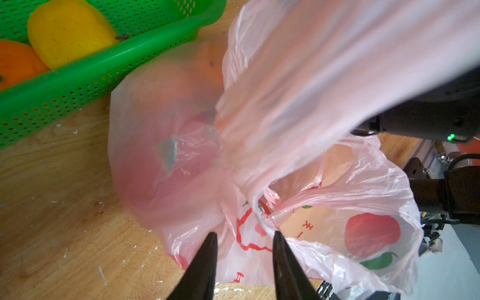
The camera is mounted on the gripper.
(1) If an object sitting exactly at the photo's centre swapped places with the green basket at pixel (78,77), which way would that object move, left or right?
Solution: left
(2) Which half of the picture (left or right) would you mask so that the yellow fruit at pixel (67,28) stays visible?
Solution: right
